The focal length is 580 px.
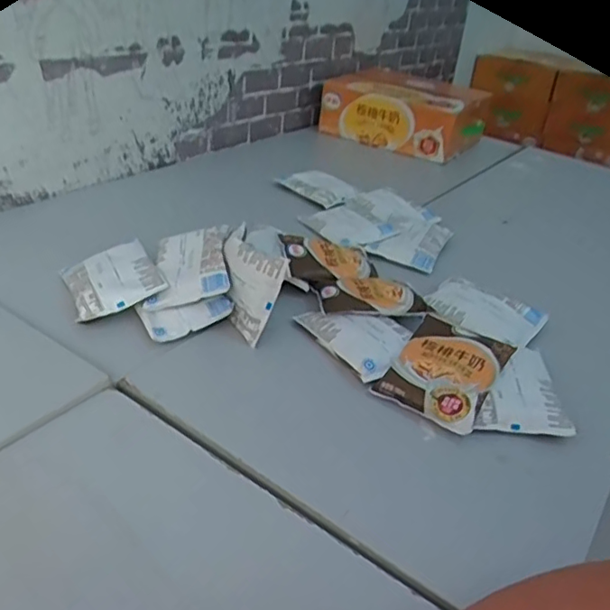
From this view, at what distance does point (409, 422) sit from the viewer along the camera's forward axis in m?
0.54

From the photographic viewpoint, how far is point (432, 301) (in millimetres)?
693

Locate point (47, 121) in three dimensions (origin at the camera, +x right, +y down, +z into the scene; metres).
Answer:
(-0.366, -0.261, 0.825)

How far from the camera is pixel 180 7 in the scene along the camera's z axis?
0.93m

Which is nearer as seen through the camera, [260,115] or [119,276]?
[119,276]

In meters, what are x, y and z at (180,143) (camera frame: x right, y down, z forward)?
(-0.225, -0.290, 1.047)

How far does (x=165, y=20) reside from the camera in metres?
0.93

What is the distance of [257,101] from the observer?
1.19 metres

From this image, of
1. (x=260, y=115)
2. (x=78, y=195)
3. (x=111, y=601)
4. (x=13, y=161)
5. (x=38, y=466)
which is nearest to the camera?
(x=111, y=601)

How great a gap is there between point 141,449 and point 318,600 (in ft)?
0.58

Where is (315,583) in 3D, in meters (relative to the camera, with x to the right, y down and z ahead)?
(0.007, 0.191, 0.399)

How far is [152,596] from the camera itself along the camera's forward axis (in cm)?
37.5

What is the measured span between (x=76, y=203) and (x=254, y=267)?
0.45 metres

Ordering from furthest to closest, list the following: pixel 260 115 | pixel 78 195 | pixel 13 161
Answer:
pixel 260 115
pixel 78 195
pixel 13 161

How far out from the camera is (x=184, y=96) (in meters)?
1.01

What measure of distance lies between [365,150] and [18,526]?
3.490 ft

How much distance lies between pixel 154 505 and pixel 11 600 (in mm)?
105

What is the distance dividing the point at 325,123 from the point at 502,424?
3.119 ft

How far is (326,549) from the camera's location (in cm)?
41.4

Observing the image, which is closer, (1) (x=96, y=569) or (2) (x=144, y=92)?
(1) (x=96, y=569)

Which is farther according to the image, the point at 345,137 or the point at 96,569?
the point at 345,137

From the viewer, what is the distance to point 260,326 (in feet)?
1.96

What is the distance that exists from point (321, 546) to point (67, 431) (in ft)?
0.74
